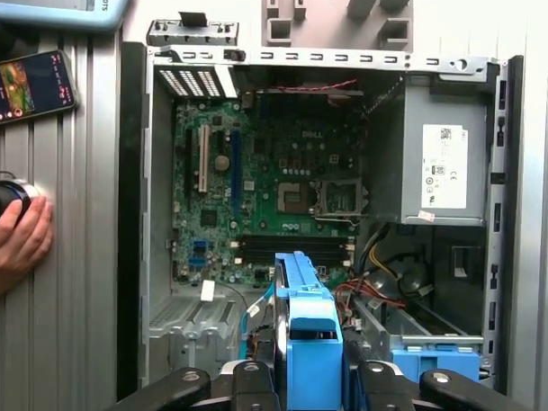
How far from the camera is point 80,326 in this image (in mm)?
489

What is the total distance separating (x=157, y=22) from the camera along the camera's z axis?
1.188 feet

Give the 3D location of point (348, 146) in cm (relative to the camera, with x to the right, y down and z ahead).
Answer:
(9.8, -7.8, 46.9)

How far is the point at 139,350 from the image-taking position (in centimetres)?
31.8

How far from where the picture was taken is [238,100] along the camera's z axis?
470 mm

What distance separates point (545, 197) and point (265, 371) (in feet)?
1.774

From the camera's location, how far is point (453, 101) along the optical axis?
0.330m

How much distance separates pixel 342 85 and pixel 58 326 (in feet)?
1.596

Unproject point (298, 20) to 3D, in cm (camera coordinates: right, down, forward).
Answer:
(3.3, -24.9, 48.1)

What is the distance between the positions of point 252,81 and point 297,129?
12.2 cm

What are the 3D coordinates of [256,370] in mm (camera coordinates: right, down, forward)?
(-6, 52, 110)

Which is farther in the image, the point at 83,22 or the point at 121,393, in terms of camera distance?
the point at 83,22

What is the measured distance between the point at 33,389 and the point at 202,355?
1.074 ft

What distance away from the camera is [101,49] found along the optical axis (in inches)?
19.20

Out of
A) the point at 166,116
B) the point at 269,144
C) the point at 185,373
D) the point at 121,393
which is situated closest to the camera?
the point at 185,373

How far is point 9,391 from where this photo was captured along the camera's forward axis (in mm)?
489

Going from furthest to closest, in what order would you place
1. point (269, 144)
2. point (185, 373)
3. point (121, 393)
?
point (269, 144) → point (121, 393) → point (185, 373)

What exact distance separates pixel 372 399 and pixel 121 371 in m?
0.295

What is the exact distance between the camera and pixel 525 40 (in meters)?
0.485

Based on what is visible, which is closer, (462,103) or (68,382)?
(462,103)

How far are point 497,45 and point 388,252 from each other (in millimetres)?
322

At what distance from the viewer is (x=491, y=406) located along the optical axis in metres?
0.090
